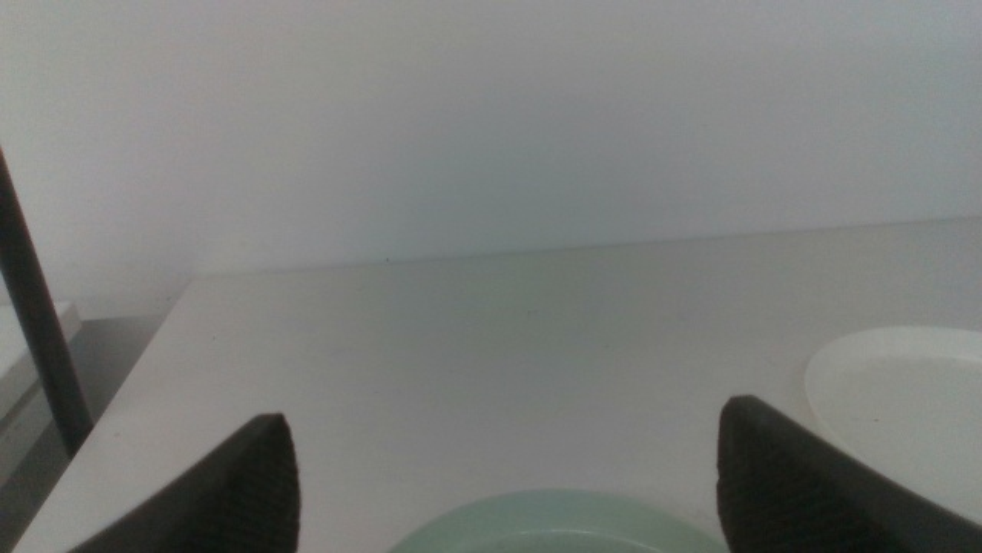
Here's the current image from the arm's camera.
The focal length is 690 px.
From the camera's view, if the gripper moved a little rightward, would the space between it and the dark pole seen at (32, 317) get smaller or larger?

larger

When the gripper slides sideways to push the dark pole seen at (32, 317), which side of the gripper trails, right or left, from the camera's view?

right

